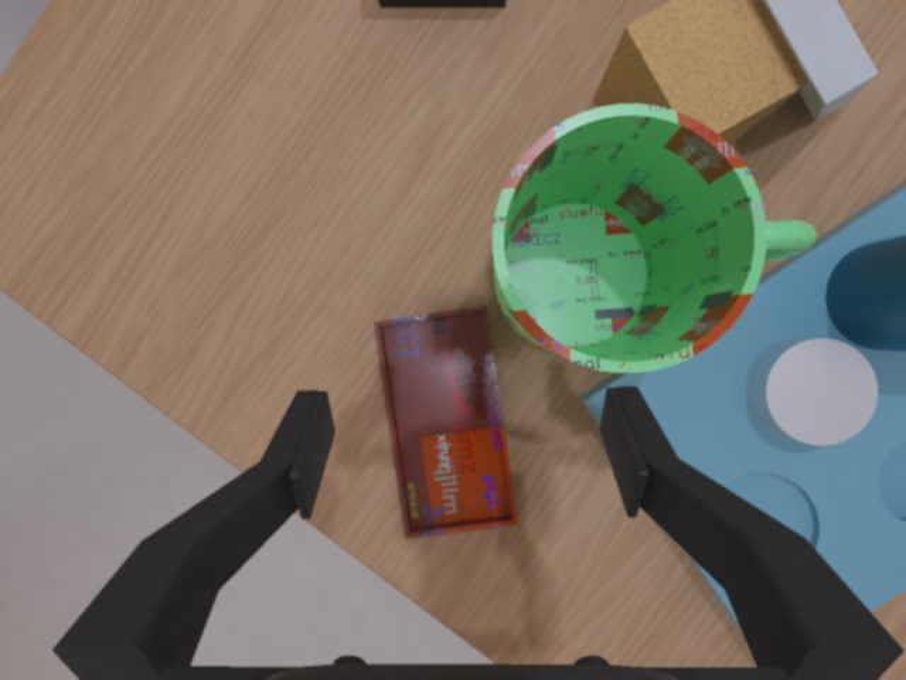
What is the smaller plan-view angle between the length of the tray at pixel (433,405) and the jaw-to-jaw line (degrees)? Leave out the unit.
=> 82
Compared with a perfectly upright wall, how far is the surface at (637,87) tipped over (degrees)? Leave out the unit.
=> 0
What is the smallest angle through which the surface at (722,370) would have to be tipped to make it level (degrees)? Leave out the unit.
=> 0
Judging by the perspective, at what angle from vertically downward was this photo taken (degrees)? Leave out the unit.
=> 4
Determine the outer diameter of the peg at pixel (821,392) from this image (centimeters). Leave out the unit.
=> 4.8
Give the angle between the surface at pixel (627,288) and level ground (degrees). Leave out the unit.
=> 0
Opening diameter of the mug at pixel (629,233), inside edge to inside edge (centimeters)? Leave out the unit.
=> 7.8
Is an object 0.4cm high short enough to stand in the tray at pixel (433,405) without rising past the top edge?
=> yes
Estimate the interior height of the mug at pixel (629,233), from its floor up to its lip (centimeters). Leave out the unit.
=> 10.1
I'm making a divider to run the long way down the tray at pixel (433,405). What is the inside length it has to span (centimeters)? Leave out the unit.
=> 10.8
